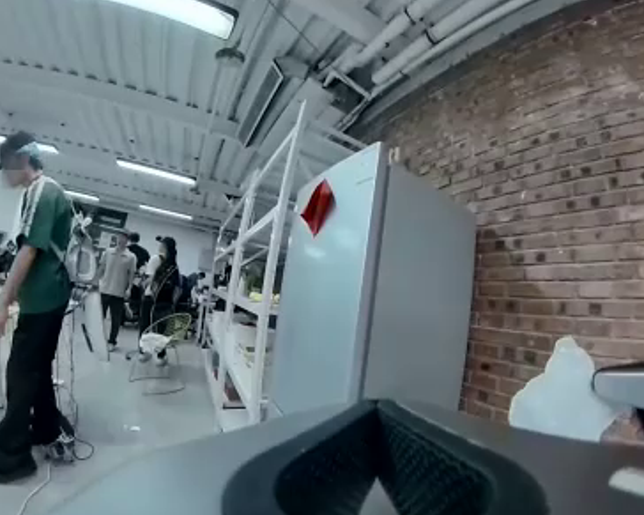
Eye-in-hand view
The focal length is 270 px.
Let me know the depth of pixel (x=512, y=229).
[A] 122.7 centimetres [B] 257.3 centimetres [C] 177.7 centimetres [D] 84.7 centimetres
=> D
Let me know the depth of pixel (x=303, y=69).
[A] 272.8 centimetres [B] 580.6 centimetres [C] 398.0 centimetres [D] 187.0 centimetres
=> D
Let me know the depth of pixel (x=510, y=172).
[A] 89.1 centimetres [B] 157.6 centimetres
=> A
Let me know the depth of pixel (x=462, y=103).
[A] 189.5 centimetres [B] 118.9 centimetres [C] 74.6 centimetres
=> B
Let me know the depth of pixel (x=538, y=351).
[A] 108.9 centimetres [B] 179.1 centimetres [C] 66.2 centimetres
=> C
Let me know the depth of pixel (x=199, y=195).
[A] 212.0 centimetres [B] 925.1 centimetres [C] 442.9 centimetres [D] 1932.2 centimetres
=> C
